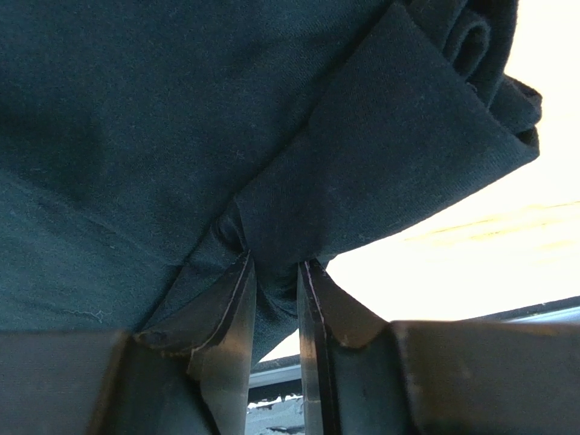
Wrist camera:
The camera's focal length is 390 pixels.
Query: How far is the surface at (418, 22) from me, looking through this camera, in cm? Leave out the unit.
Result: 11.2
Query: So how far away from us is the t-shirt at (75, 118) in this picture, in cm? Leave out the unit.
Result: 11.6
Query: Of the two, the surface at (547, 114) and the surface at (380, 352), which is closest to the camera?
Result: surface at (380, 352)
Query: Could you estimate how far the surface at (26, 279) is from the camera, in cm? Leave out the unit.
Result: 15.2
